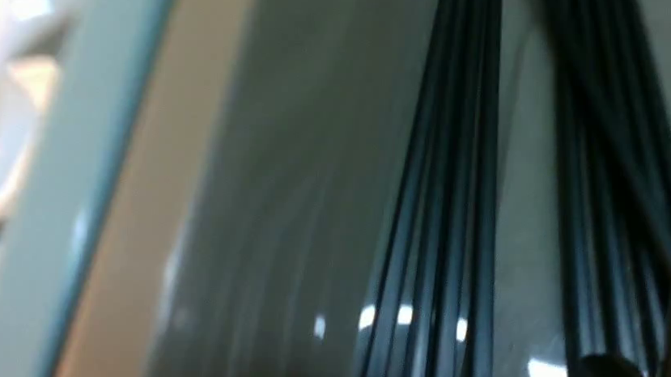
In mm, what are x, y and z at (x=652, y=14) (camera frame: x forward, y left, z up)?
(223, -97, 53)

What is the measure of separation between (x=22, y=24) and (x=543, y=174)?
5.94 inches

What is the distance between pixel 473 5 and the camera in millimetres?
222

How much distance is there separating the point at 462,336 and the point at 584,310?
3.4cm

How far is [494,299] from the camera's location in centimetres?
19.9

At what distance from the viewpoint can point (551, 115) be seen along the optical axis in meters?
0.22

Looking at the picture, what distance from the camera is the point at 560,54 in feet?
0.72

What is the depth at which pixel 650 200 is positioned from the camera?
188mm

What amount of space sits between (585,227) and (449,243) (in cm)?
3.9

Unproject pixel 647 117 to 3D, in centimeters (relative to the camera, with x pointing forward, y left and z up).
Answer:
(20.6, -8.9, 2.0)

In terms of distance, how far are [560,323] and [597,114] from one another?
6.0 cm

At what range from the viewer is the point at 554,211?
0.21m

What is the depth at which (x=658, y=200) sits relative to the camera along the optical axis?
188 mm

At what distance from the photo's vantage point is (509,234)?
20.5 centimetres

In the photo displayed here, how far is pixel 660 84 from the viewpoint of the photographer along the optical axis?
21.1 cm

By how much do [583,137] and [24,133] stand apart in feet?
0.51

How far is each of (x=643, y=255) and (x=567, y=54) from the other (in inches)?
2.54

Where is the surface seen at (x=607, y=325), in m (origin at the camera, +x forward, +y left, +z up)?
(0.189, -0.072, -0.036)
